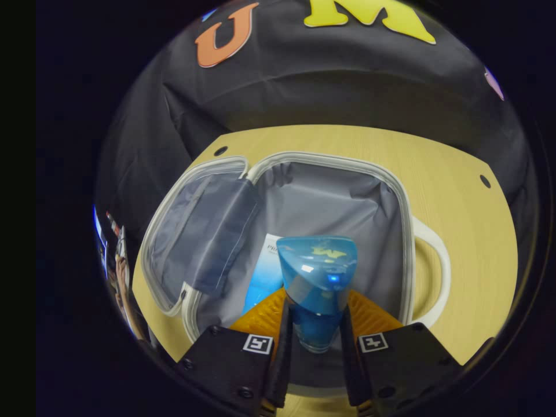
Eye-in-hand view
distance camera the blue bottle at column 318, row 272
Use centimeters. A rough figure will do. Approximately 8 cm.
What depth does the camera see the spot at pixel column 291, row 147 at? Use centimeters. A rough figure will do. It's roughly 49 cm from the lens.
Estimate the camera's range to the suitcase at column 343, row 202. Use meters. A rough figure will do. 0.27 m.
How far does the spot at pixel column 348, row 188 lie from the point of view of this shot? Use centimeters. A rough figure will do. Looks like 26 cm.
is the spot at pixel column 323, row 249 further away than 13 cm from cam no
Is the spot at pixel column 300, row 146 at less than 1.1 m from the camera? yes
